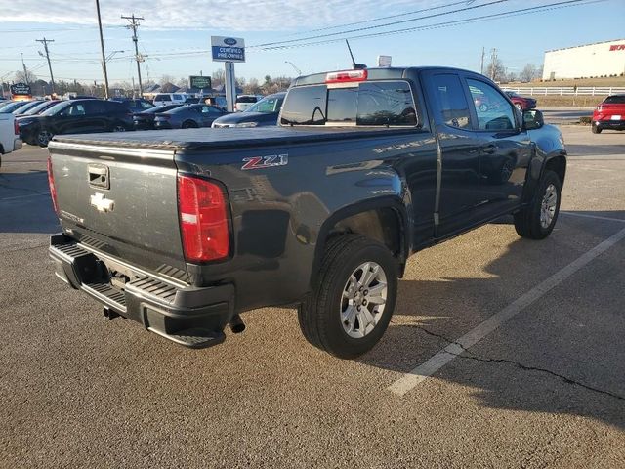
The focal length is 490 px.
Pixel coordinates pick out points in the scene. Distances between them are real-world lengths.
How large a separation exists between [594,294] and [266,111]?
11434mm

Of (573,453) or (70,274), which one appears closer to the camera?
(573,453)

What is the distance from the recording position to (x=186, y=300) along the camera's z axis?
2447 millimetres

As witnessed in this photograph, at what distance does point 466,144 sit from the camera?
167 inches

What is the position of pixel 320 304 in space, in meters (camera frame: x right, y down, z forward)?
(0.05, 0.43, 3.02)

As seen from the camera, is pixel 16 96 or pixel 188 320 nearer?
pixel 188 320

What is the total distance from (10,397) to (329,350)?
6.41 ft

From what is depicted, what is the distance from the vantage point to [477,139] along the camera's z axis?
14.4ft

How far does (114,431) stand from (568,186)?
942cm

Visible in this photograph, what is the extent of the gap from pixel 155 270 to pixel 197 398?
2.72ft

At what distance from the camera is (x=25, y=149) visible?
18.5 m

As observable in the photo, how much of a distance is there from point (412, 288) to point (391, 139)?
165 cm

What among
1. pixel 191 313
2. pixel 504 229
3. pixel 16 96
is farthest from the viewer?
pixel 16 96

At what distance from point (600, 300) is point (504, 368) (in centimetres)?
160

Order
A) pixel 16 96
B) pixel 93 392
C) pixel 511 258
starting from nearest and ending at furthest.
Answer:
pixel 93 392, pixel 511 258, pixel 16 96

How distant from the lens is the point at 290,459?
8.04ft

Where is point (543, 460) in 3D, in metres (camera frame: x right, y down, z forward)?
(1.13, 1.11, 2.42)

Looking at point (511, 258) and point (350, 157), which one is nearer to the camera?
point (350, 157)

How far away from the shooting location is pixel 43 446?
2547 millimetres

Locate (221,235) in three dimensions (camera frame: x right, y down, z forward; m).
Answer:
(-0.45, 0.01, 2.44)

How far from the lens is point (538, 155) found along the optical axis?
5504 mm

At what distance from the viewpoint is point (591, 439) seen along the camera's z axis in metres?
2.55

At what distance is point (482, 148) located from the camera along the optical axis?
4488 mm
